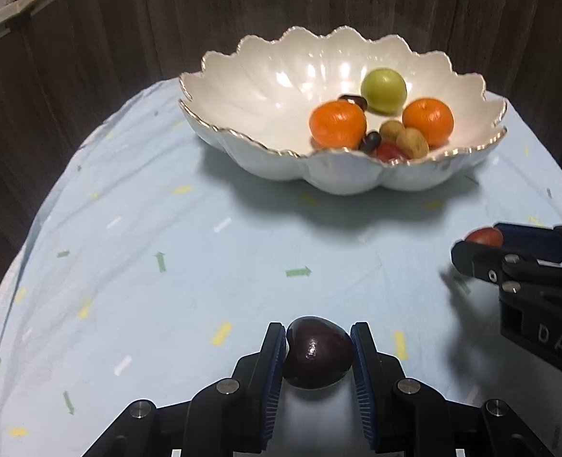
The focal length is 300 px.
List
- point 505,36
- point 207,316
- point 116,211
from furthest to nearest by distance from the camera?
point 505,36 → point 116,211 → point 207,316

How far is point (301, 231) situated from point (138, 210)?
130 mm

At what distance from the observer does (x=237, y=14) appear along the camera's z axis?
449mm

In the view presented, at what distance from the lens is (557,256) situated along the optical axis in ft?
0.335

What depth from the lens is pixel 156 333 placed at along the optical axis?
15.1cm

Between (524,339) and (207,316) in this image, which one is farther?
(207,316)

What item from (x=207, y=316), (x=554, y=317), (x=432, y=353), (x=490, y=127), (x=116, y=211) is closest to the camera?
(x=554, y=317)

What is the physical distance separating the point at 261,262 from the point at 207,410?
11.9cm

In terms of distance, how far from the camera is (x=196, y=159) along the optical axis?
25.1 cm

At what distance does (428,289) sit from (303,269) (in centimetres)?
7.6

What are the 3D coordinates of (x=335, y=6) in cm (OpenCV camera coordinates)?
(8.2, -41.0, 42.1)

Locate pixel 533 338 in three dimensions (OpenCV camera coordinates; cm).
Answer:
(7.4, 3.1, 5.9)

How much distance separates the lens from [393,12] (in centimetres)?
41.0

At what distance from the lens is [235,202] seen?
0.700ft

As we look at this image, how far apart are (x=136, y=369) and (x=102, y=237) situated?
0.366 feet

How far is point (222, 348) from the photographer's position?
144 millimetres

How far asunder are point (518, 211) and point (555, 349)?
189 millimetres

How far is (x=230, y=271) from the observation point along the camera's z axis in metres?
0.176

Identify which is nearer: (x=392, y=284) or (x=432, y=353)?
(x=432, y=353)

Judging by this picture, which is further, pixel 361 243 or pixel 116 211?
pixel 116 211

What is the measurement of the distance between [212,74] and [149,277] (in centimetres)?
20.2

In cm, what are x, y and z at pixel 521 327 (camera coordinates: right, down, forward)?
(7.4, 2.9, 6.5)

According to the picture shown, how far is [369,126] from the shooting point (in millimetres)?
263
